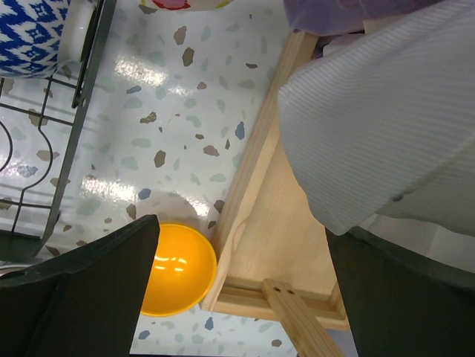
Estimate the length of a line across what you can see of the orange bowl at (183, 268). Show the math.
Physical size ≈ 10.1 cm
Opposite edges: (173, 314), (192, 229)
Size in pixels = sqrt((192 - 173)^2 + (314 - 229)^2) = 87 px
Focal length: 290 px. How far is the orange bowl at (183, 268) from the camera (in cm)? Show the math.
Depth = focal length * physical size / size in pixels = 290 * 10.1 / 87 = 33.7 cm
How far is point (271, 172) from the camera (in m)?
0.383
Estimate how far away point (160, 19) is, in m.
0.308
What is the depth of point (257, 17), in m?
0.336
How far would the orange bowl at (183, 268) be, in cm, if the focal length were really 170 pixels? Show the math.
Depth = focal length * physical size / size in pixels = 170 * 10.1 / 87 = 19.7 cm
